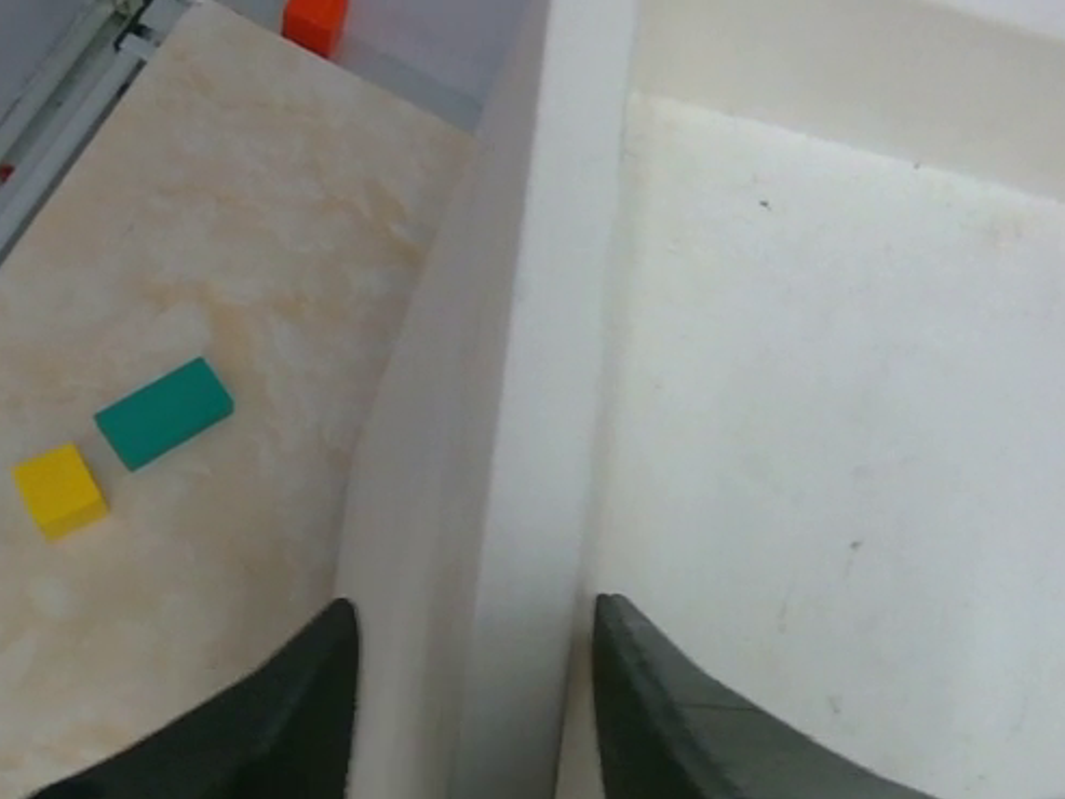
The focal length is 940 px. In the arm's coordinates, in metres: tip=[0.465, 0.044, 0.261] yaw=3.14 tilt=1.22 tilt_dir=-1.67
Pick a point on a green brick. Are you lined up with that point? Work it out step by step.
Green brick: pixel (176, 404)
Where the gripper would land if lowered vertically: (475, 617)
Gap right in the picture ≈ -0.069 m
Gap up in the picture ≈ 0.130 m
Picture right, in the arm's axes = (cos(yaw), sin(yaw)) = (cos(3.14), sin(3.14)) = (-1.000, 0.002)
Picture up, in the arm's axes = (-sin(yaw), cos(yaw)) = (-0.002, -1.000)
Move = gap right × picture right + gap up × picture up = -0.069 × (-1.000, 0.002) + 0.130 × (-0.002, -1.000) = (0.069, -0.130) m
Goal = tip + move = (0.465, 0.044) + (0.069, -0.130) = (0.534, -0.086) m
Distance to move = √(0.069² + (-0.130)²) = 0.147 m
Lined up (within 0.02 m)? 0.147 ≥ 0.02, so no
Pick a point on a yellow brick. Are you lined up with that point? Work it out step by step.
Yellow brick: pixel (57, 484)
Where the gripper would land if lowered vertically: (475, 617)
Gap right in the picture ≈ -0.107 m
Gap up in the picture ≈ 0.089 m
Picture right, in the arm's axes = (cos(yaw), sin(yaw)) = (cos(3.14), sin(3.14)) = (-1.000, 0.002)
Picture up, in the arm's axes = (-sin(yaw), cos(yaw)) = (-0.002, -1.000)
Move = gap right × picture right + gap up × picture up = -0.107 × (-1.000, 0.002) + 0.089 × (-0.002, -1.000) = (0.107, -0.089) m
Goal = tip + move = (0.465, 0.044) + (0.107, -0.089) = (0.572, -0.045) m
Distance to move = √(0.107² + (-0.089)²) = 0.139 m
Lined up (within 0.02 m)? 0.139 ≥ 0.02, so no
